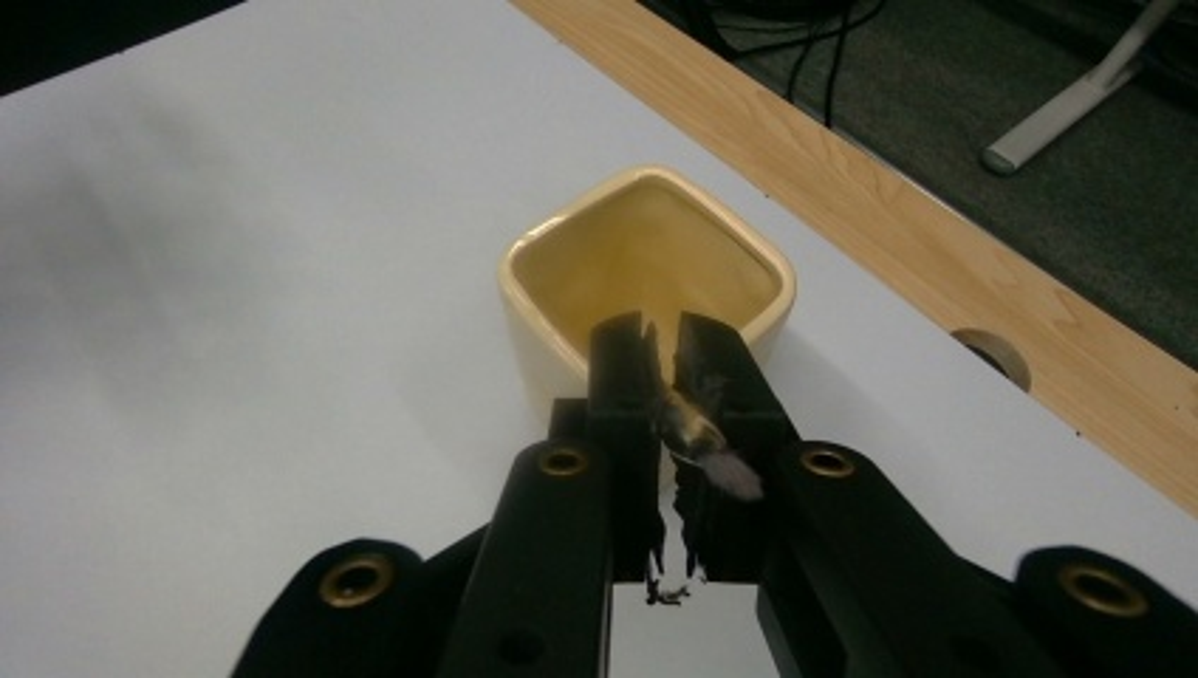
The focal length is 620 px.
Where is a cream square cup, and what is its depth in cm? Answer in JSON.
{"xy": [645, 250], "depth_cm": 26.7}
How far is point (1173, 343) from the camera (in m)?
1.06
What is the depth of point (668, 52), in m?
0.47
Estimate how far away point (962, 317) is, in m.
0.35
